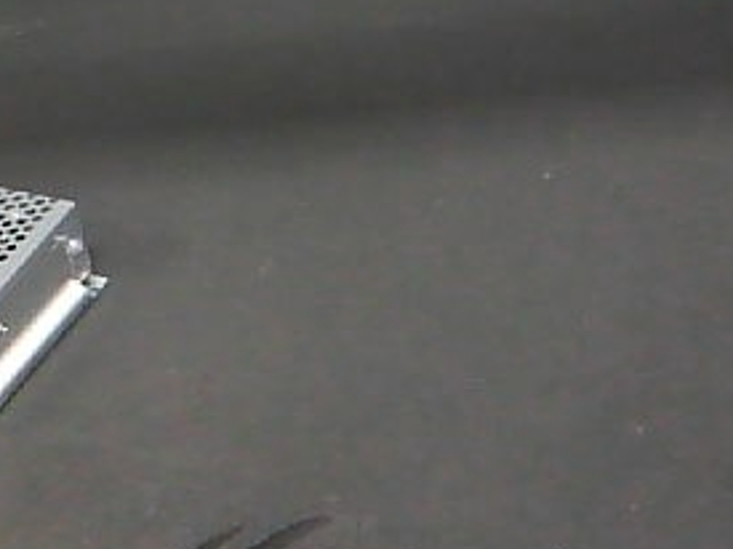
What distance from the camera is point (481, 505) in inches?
16.97

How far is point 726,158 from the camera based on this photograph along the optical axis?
0.557 metres

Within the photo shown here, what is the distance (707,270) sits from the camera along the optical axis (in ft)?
1.655

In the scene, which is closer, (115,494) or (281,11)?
(115,494)

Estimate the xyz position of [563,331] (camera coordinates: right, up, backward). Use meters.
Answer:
(0.072, -0.021, -0.487)

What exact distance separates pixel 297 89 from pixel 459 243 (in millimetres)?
147

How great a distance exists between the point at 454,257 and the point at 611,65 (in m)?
0.155

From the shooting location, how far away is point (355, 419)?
0.464m

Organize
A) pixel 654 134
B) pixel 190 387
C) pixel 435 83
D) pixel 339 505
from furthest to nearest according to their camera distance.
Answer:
pixel 435 83, pixel 654 134, pixel 190 387, pixel 339 505

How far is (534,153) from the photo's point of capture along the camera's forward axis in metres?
0.574

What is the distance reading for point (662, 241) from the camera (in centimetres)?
52.1

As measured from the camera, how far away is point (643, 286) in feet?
1.646

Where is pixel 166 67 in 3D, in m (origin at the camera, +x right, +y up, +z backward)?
(-0.102, 0.105, -0.661)

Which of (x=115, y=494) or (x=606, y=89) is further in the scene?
(x=606, y=89)

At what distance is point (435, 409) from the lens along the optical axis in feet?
1.521

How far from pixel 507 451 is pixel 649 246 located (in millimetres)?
118

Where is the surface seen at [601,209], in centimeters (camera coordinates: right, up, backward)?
(9.5, 2.7, -54.0)

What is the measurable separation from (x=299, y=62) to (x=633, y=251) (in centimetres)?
21.5

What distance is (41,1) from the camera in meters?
0.731

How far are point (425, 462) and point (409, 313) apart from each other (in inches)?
2.91

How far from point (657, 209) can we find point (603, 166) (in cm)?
3.6

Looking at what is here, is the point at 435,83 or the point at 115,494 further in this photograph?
the point at 435,83

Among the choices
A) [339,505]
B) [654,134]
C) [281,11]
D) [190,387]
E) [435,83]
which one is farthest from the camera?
[281,11]
